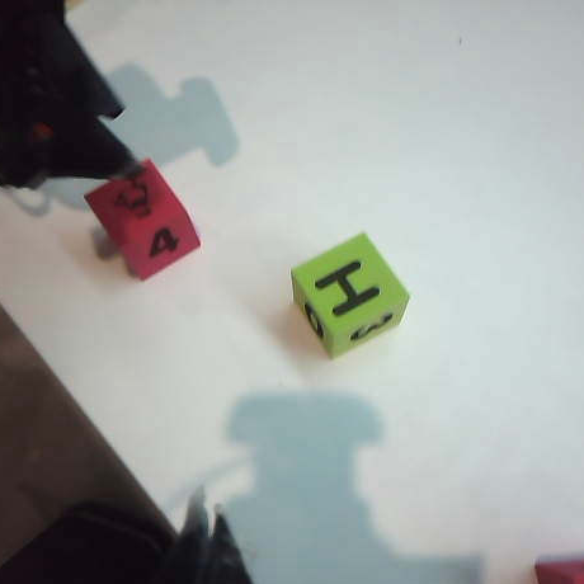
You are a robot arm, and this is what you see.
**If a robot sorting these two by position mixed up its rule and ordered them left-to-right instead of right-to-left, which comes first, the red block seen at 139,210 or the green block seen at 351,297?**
the red block

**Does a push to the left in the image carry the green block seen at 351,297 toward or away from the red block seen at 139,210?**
toward

